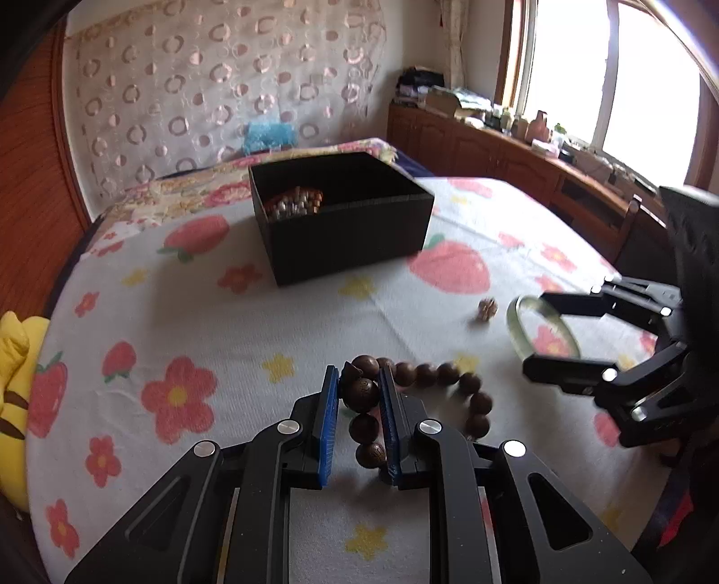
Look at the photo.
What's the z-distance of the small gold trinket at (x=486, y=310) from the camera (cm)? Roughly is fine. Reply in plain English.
The small gold trinket at (x=486, y=310) sits 18 centimeters from the camera.

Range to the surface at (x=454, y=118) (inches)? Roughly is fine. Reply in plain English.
The range from the camera to the surface at (x=454, y=118) is 53 inches.

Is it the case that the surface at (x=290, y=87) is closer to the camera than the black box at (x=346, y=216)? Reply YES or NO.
NO

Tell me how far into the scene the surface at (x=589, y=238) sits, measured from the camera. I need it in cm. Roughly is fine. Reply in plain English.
The depth of the surface at (x=589, y=238) is 89 centimeters.

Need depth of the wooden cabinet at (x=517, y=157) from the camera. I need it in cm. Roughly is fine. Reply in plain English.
The wooden cabinet at (x=517, y=157) is at a depth of 109 centimeters.

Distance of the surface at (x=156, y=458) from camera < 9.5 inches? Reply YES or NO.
YES

